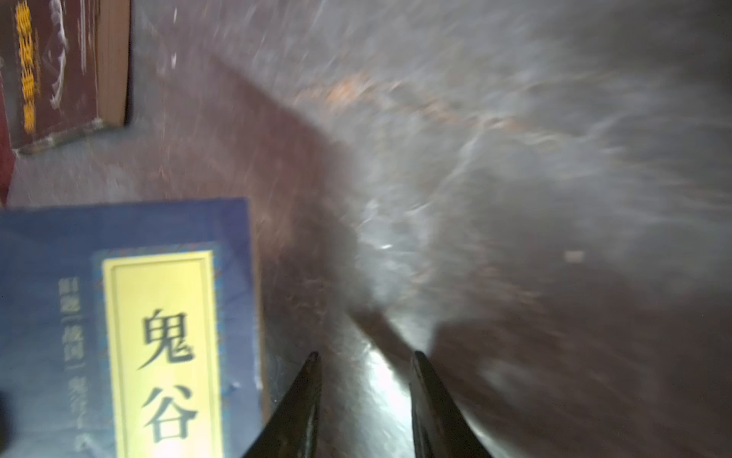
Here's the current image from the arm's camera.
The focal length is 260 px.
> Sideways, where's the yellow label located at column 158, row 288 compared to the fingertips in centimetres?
6.5 centimeters left
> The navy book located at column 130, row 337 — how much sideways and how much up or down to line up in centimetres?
7.2 centimeters left, then 2.3 centimeters up
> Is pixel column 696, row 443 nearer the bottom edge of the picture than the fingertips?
yes
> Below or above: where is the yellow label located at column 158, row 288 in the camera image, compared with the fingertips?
above
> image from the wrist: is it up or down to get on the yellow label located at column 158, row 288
up
